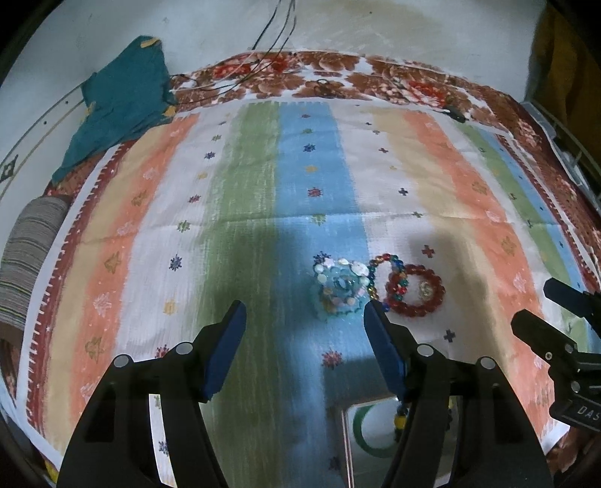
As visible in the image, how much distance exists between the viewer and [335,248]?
283 millimetres

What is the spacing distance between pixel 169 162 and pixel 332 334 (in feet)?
1.396

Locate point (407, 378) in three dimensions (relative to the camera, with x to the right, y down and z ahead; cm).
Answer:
(3.5, 4.5, 6.4)

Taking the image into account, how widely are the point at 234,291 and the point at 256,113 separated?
1.422 feet

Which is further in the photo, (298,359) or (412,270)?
(412,270)

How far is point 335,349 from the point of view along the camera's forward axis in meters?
0.219

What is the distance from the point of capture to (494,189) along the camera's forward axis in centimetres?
36.1

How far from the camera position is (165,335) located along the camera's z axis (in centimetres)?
21.6

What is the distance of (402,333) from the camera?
0.085 meters

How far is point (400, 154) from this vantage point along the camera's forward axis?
39.3 centimetres

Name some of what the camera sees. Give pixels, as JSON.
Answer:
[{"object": "red bracelet", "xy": [413, 312]}, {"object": "striped roll", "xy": [26, 259]}, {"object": "pale blue bracelet", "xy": [340, 289]}]

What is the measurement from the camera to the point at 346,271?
26.5cm

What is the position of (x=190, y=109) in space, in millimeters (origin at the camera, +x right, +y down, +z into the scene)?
(-328, -396, 518)

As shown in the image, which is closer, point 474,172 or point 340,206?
point 340,206

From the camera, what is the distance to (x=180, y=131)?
0.447 m

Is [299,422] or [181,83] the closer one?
[299,422]

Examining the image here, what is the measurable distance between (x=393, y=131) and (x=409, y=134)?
41 millimetres

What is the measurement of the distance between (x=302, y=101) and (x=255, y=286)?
1.640 ft
